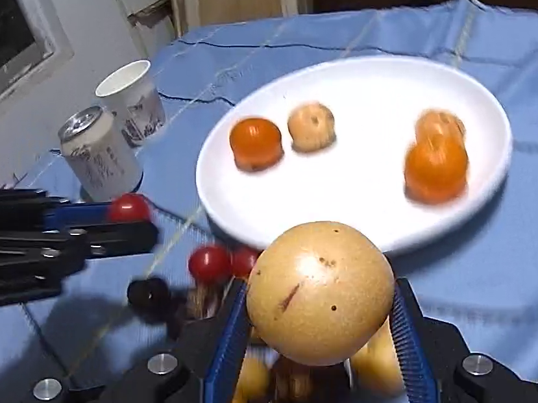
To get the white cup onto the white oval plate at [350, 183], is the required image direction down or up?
Down
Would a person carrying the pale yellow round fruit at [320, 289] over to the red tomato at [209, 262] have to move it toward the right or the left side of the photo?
Left
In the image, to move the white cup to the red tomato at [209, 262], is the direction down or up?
Down
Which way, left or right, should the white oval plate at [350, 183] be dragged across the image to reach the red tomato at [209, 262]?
Left
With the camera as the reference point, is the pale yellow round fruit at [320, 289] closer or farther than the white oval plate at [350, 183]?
Closer
